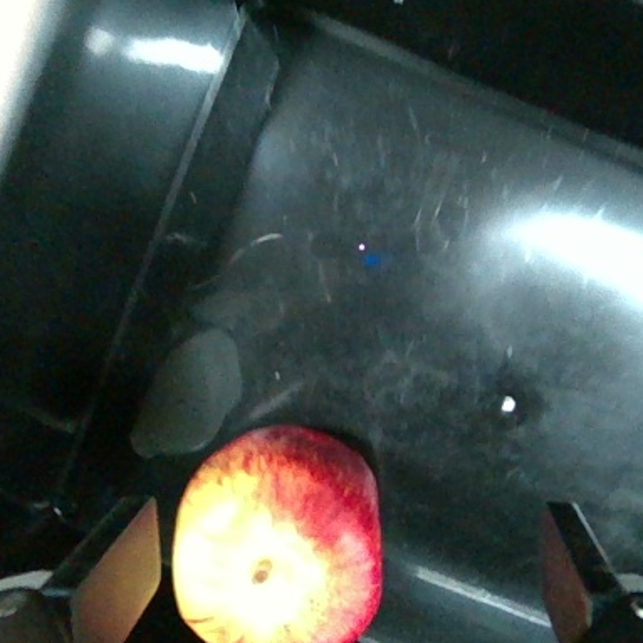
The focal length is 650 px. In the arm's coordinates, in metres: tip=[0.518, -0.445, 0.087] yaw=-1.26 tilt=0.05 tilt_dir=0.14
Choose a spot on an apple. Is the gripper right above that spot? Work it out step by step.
Apple: pixel (279, 546)
Going straight down, the gripper lands at: (356, 490)
Offset right in the picture ≈ -0.021 m
Offset up in the picture ≈ -0.010 m
Picture right, in the arm's axes = (cos(yaw), sin(yaw)) = (cos(-1.26), sin(-1.26)) = (0.306, -0.952)
Picture up, in the arm's axes = (-sin(yaw), cos(yaw)) = (0.952, 0.306)
Move = offset right × picture right + offset up × picture up = -0.021 × (0.306, -0.952) + (-0.010) × (0.952, 0.306) = (-0.016, 0.017) m
New position = tip + move = (0.518, -0.445) + (-0.016, 0.017) = (0.502, -0.428) m
Length of the move = √((-0.016)² + 0.017²) = 0.023 m
Lined up (within 0.02 m)? 0.023 ≥ 0.02, so no
